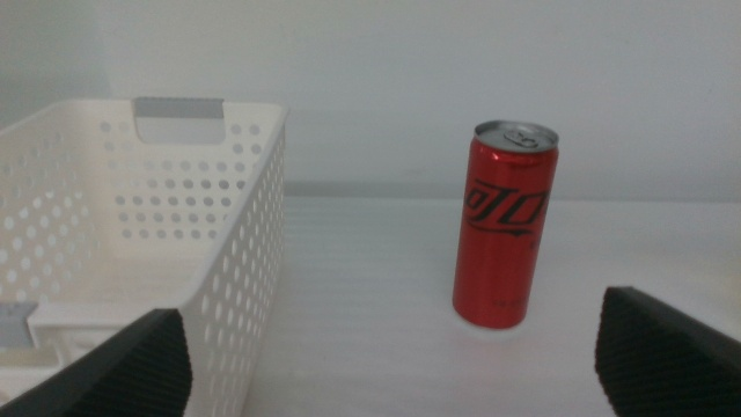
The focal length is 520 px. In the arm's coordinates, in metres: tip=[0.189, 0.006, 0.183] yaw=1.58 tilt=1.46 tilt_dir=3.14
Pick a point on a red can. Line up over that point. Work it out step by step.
Red can: at (504, 226)
Going straight down, the gripper lands: below the picture
Gap right in the picture ≈ 0.087 m
Gap up in the picture ≈ 0.203 m
Picture right, in the arm's axes = (cos(yaw), sin(yaw)) = (cos(1.58), sin(1.58)) = (-0.009, 1.000)
Picture up, in the arm's axes = (-sin(yaw), cos(yaw)) = (-1.000, -0.009)
Move = gap right × picture right + gap up × picture up = 0.087 × (-0.009, 1.000) + 0.203 × (-1.000, -0.009) = (-0.204, 0.085) m
Target = tip + move = (0.189, 0.006) + (-0.204, 0.085) = (-0.015, 0.091) m
Distance to move = √((-0.204)² + 0.085²) = 0.221 m
Lined up before moving (within 0.02 m)? 0.221 ≥ 0.02, so no
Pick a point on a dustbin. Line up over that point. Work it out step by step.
Dustbin: at (151, 232)
Going straight down, the gripper lands: below the picture
Gap right in the picture ≈ -0.186 m
Gap up in the picture ≈ 0.306 m
Picture right, in the arm's axes = (cos(yaw), sin(yaw)) = (cos(1.58), sin(1.58)) = (-0.009, 1.000)
Picture up, in the arm's axes = (-sin(yaw), cos(yaw)) = (-1.000, -0.009)
Move = gap right × picture right + gap up × picture up = -0.186 × (-0.009, 1.000) + 0.306 × (-1.000, -0.009) = (-0.304, -0.189) m
Target = tip + move = (0.189, 0.006) + (-0.304, -0.189) = (-0.115, -0.183) m
Distance to move = √((-0.304)² + (-0.189)²) = 0.358 m
Lined up before moving (within 0.02 m)? 0.358 ≥ 0.02, so no
